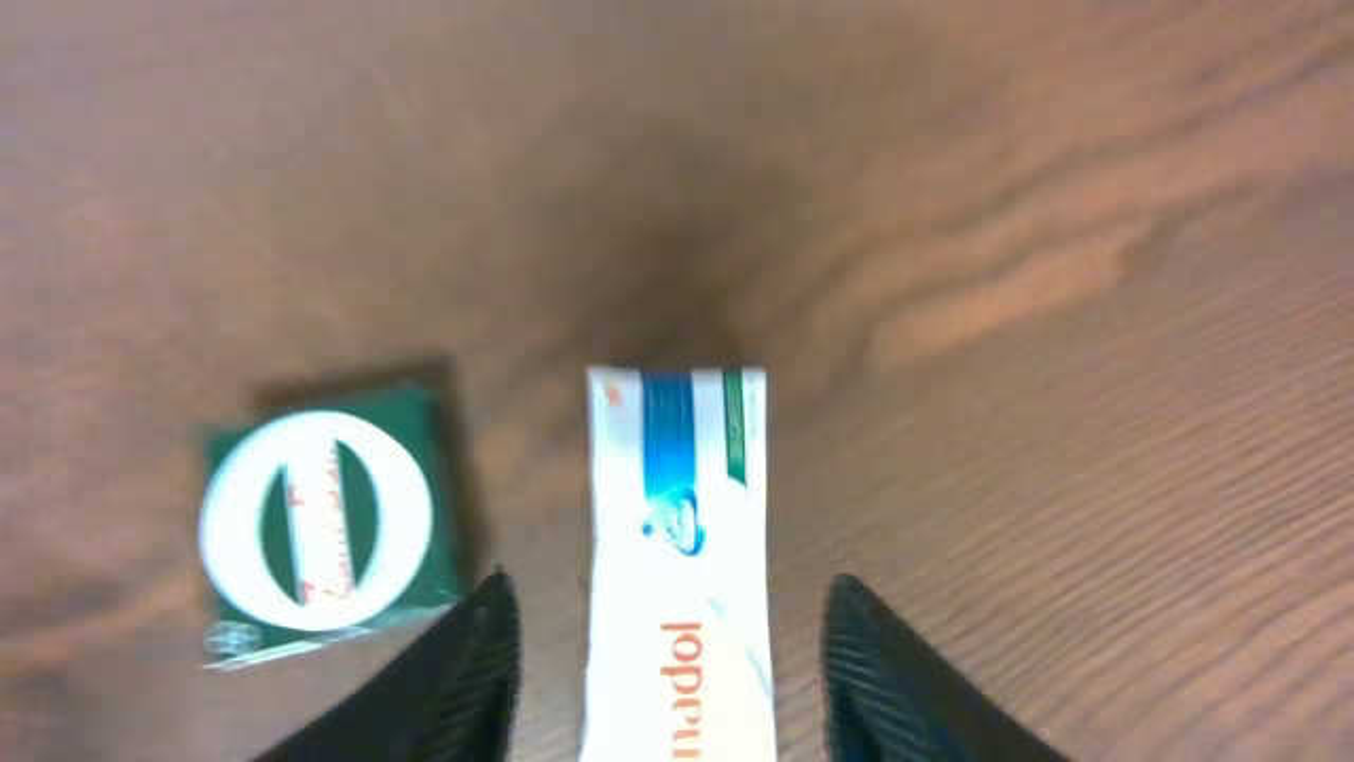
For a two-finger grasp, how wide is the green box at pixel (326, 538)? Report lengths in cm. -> 6.5 cm
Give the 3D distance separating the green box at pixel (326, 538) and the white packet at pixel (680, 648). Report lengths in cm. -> 9.8 cm
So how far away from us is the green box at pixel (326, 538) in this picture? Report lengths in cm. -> 18.2 cm
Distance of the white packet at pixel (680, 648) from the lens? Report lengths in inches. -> 6.8 in
